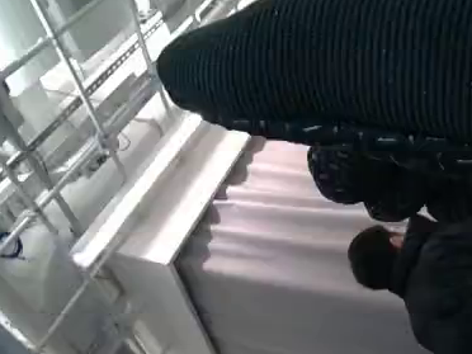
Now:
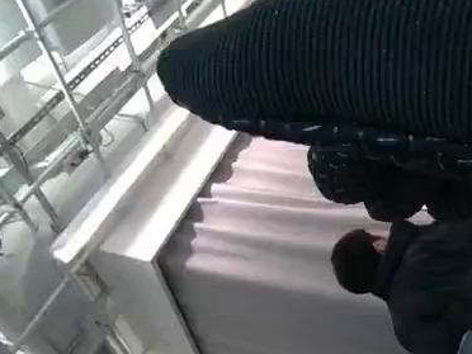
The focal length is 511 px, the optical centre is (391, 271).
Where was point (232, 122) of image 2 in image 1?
on the gripper
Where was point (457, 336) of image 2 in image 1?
out of view
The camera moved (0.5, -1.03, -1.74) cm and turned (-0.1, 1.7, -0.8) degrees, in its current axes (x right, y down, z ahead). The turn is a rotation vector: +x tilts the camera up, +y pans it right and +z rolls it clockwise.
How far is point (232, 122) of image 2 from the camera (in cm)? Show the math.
Same point in image 1: it moves with the camera, so can't triangulate
Depth by eye ~ 8.2 cm
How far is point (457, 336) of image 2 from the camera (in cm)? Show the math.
Same point in image 1: out of view, so can't triangulate
Depth by eye ~ 116.7 cm
